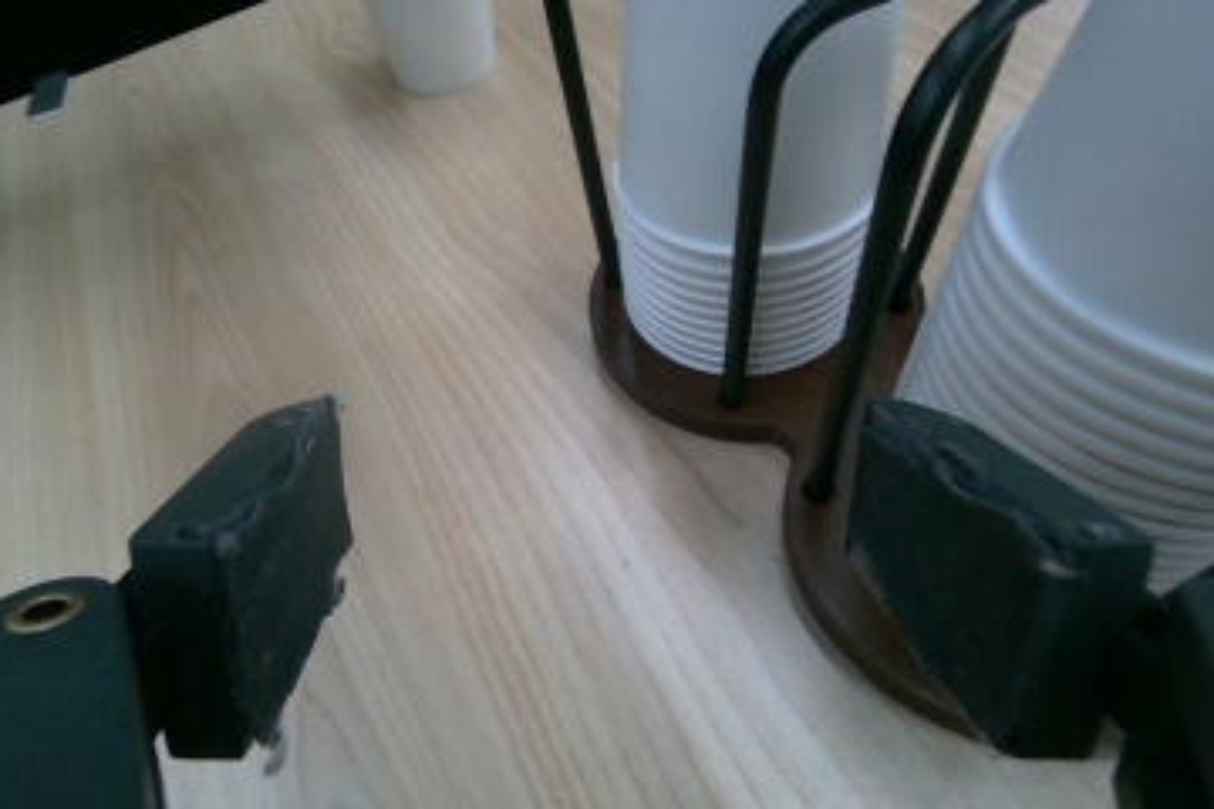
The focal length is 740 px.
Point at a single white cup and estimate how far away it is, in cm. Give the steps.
Position in the image: (433, 38)
Endpoints: (386, 48), (494, 48)
Size in pixels = 494 - 386 = 108 px
Actual size: about 5.4 cm
Distance from the camera = focal length * actual size / size in pixels = 740 * 5.4 / 108 = 37.0 cm
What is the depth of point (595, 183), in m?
0.22
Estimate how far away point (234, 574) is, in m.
0.07
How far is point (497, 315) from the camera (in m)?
0.27
